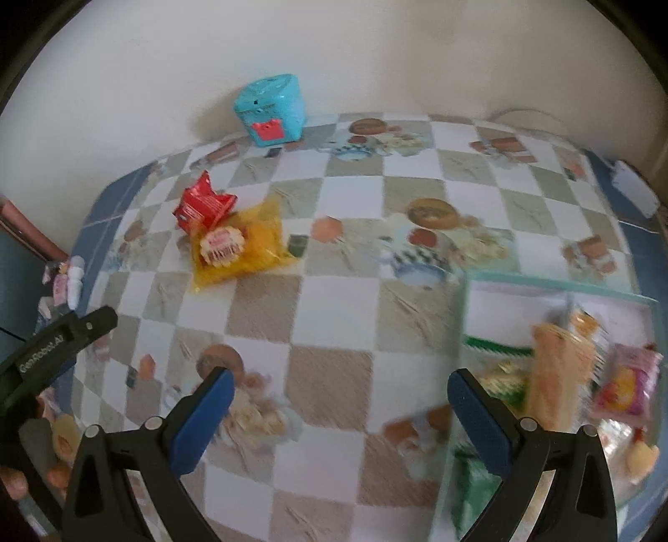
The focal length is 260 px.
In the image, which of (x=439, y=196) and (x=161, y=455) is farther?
(x=439, y=196)

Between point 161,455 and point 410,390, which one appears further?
point 410,390

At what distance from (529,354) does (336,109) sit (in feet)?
1.301

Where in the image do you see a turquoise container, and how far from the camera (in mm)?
(272,111), 254 mm

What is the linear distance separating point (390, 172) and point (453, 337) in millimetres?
187

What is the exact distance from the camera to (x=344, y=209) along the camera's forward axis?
0.810 ft

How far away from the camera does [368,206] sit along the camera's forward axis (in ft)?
0.800

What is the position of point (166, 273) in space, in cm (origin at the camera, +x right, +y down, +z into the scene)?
(-20.7, -2.5, 25.8)

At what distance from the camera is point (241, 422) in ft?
0.599

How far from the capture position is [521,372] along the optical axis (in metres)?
0.141

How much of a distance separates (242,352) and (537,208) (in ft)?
1.116

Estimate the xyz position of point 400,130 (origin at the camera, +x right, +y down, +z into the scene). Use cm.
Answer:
(8.3, -22.0, 28.8)

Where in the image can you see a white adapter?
(634, 190)

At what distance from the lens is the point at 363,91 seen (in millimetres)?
286

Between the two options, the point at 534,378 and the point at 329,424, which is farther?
the point at 329,424

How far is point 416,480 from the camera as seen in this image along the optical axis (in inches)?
5.77

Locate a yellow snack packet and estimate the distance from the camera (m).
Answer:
[235,249], 0.200 m

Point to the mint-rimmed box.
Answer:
[555,287]

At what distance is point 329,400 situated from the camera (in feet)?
0.595

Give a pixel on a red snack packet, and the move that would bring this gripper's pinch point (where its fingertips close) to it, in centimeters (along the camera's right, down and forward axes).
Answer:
(202,204), offset (-14.9, -13.3, 10.9)

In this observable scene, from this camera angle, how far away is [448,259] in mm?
210

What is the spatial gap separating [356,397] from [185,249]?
25.4cm
